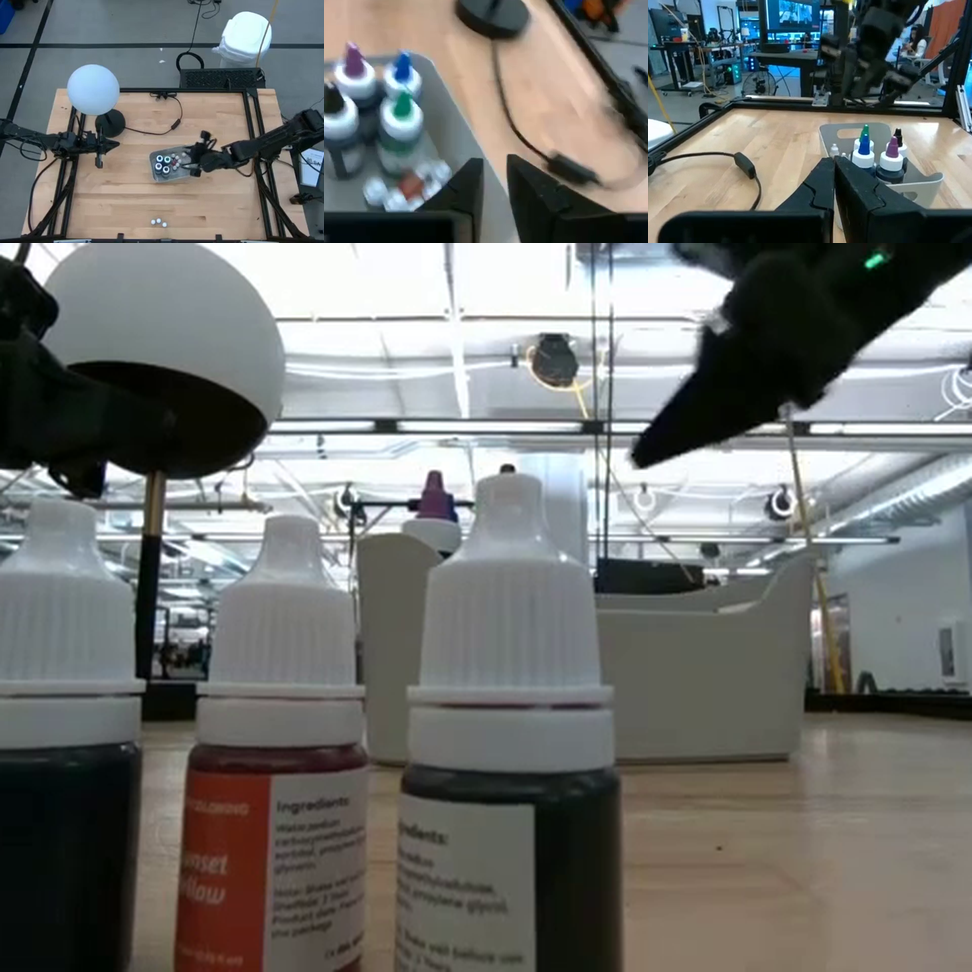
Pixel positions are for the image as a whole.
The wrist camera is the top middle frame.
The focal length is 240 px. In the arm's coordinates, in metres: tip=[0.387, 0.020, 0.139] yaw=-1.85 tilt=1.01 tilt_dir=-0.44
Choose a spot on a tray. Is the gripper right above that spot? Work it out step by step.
Tray: at (475, 149)
Where the gripper would land: (442, 232)
Error right in the image ~ 0.012 m
Error up in the image ~ 0.053 m
Image right, in the arm's axes = (cos(yaw), sin(yaw)) = (cos(-1.85), sin(-1.85)) = (-0.276, -0.961)
Image up, in the arm's axes = (-sin(yaw), cos(yaw)) = (0.961, -0.276)
Move = error right * image right + error up * image up = 0.012 * (-0.276, -0.961) + 0.053 * (0.961, -0.276) = (0.048, -0.026) m
New position = tip + move = (0.387, 0.020) + (0.048, -0.026) = (0.435, -0.006) m
Distance to move = sqrt(0.048**2 + (-0.026)**2) = 0.055 m
Lined up (within 0.02 m)? 0.055 >= 0.02, so no
